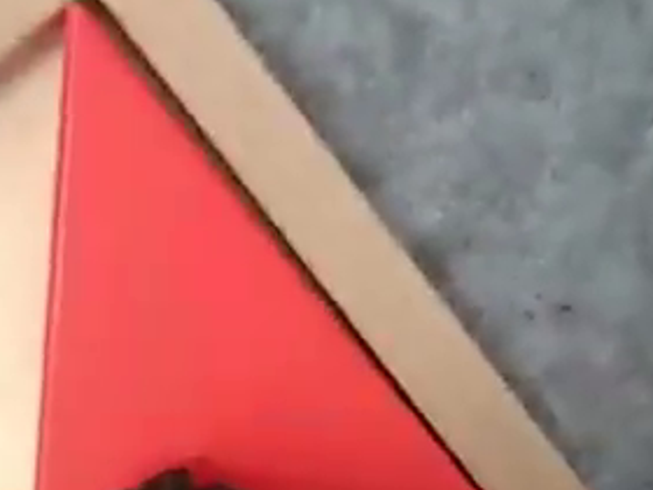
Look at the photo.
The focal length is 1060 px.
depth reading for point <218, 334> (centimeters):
12.1
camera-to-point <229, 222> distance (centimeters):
12.2
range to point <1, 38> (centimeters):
11.8
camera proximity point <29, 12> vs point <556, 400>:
point <29, 12>
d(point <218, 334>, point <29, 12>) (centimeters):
4.2
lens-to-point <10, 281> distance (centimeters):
12.3
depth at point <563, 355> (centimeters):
13.7
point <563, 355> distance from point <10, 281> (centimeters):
7.0
